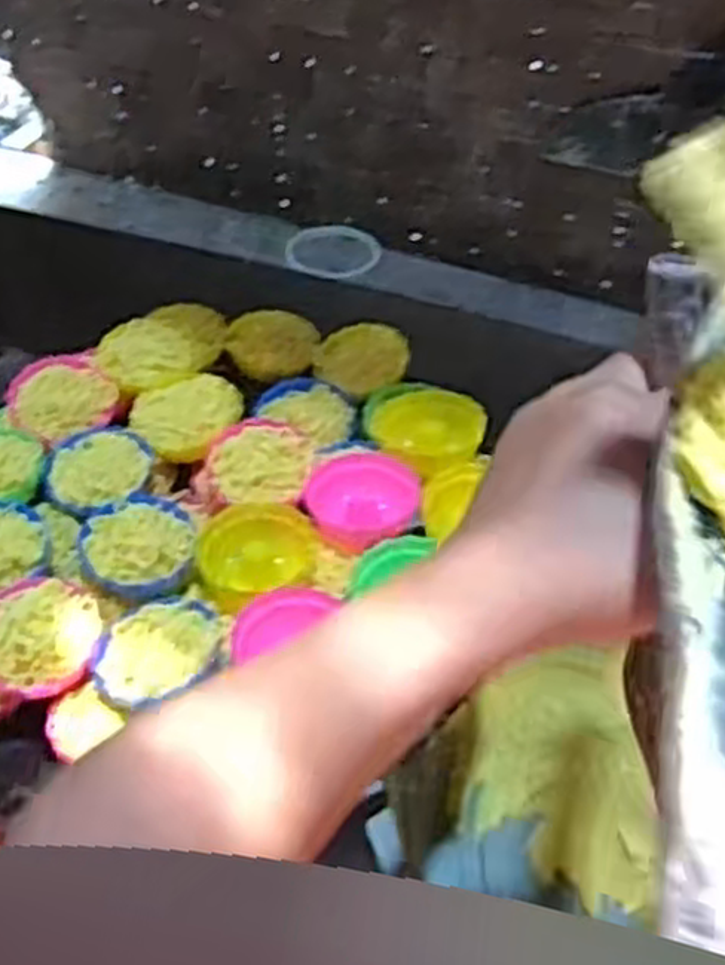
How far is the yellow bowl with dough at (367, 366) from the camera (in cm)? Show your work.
Edge pixels: (313, 363), (410, 363)
Actual size ~ 6.4 cm
Apparent size = 410 - 313 = 97 px
Focal length ~ 1070 px
Distance from the camera = focal length * actual size / apparent size = 1070 * 6.4 / 97 = 70.6 cm
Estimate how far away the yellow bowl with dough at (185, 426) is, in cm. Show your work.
Edge pixels: (153, 456), (229, 380)
Actual size ~ 6.5 cm
Apparent size = sqrt((229 - 153)**2 + (456 - 380)**2) = 107 px
Distance from the camera = focal length * actual size / apparent size = 1070 * 6.5 / 107 = 65.0 cm
